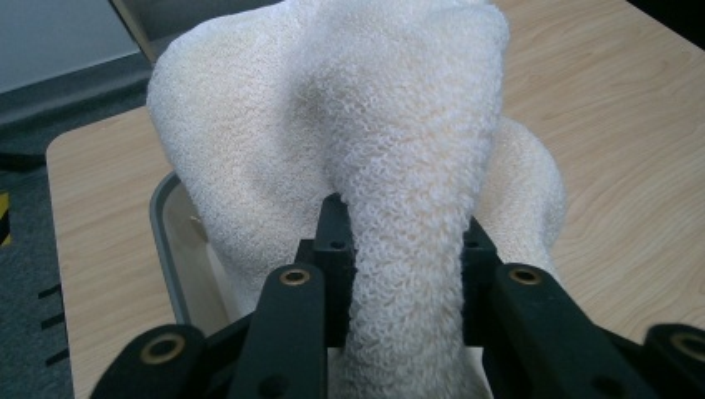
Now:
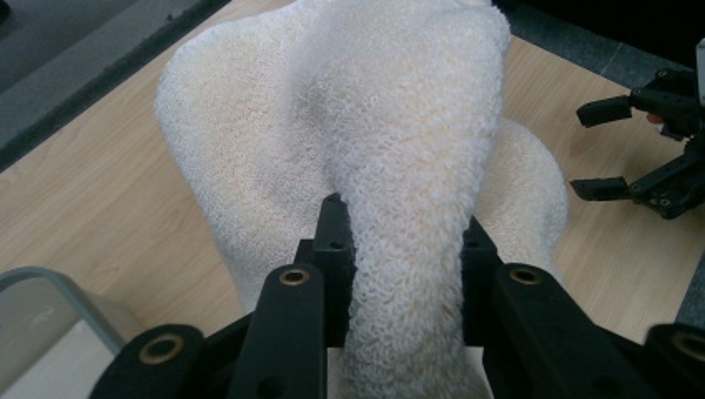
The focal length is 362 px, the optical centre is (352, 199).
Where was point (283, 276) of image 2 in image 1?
on the gripper
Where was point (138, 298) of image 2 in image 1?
hidden
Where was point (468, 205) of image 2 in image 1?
moved
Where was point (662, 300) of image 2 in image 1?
out of view
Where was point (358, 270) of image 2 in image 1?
moved
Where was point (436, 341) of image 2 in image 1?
moved
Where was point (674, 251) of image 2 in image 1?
out of view
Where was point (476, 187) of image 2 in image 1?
moved
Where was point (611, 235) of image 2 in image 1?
out of view
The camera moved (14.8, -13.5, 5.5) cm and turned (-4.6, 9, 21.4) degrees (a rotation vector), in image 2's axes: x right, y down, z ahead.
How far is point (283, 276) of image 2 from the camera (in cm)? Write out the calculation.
Same point in image 1: it moves with the camera, so can't triangulate
Depth ≈ 7.3 cm
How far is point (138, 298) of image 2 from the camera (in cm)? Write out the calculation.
Same point in image 1: hidden, so can't triangulate
Depth ≈ 31.9 cm
